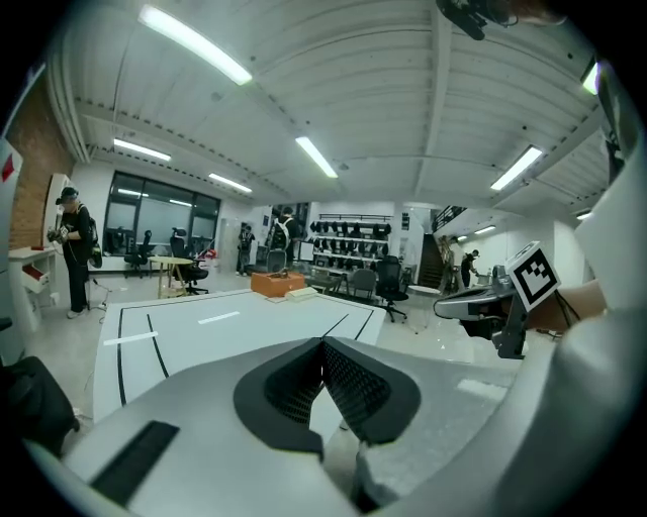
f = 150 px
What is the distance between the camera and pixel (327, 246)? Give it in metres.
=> Maybe 3.749 metres.
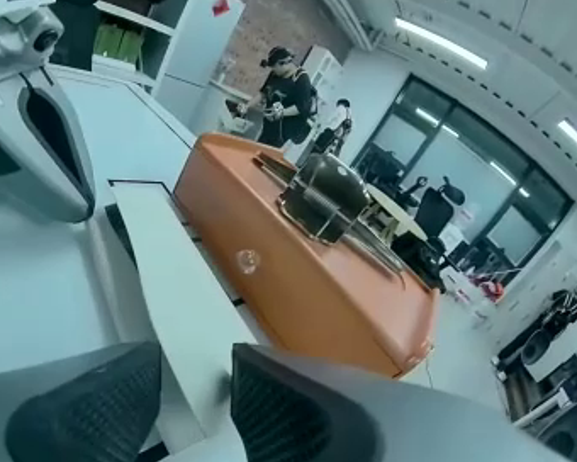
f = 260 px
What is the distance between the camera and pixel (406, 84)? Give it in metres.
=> Maybe 4.286 metres.
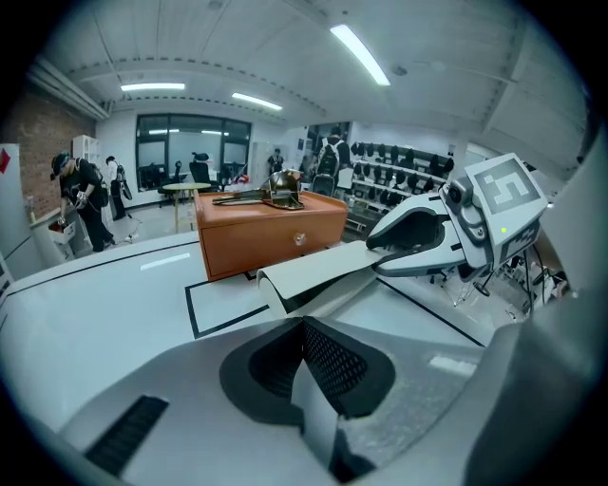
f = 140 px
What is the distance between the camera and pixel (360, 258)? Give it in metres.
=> Maybe 0.174 metres.
